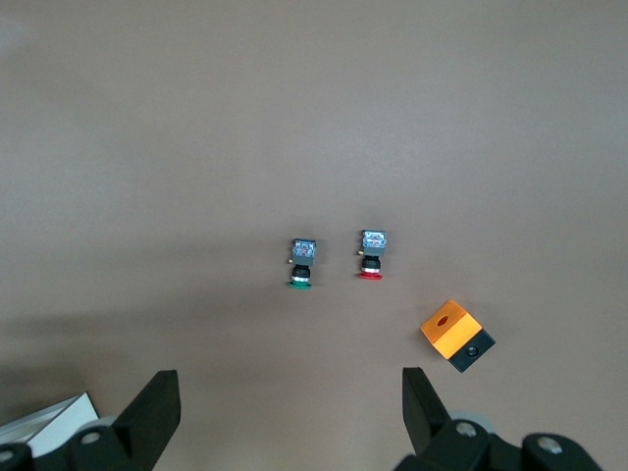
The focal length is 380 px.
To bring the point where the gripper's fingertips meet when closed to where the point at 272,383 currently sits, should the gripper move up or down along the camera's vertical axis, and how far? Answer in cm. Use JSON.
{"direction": "down", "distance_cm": 19.2}

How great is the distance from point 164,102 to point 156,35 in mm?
100

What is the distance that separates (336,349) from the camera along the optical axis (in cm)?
64.4

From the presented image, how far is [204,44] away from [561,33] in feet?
1.79

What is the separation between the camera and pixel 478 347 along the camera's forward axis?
0.56 m

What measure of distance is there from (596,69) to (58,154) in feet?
2.81

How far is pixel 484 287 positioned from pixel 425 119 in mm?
290

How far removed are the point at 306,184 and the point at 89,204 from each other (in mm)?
357

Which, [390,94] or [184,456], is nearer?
[390,94]

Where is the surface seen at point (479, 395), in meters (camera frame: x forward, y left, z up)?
(0.651, -0.282, -0.275)

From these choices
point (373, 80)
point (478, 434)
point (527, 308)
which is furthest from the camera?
point (527, 308)

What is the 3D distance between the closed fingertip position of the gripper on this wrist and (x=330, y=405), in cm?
54.7

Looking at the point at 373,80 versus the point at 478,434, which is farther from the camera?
the point at 373,80

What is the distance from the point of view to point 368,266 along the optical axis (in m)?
0.60

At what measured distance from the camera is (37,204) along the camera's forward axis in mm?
618

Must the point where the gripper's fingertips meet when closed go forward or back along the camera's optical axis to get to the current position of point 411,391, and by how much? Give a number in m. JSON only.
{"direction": "back", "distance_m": 0.021}

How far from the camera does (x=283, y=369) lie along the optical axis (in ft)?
2.13

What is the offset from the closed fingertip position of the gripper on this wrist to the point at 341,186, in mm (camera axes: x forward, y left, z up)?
(446, -52, 140)

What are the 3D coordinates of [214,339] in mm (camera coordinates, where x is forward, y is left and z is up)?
(643, 173, -173)

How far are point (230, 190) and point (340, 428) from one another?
0.45 metres

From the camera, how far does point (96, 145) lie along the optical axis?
1.986 ft

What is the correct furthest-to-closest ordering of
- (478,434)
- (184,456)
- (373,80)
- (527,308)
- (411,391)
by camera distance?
1. (184,456)
2. (527,308)
3. (373,80)
4. (411,391)
5. (478,434)

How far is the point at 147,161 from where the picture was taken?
608 mm

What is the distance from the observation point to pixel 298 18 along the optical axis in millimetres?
576

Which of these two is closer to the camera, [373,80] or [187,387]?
[373,80]

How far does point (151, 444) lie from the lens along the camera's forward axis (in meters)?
0.13

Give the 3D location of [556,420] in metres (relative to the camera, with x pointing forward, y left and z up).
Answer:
(0.655, -0.419, -0.320)
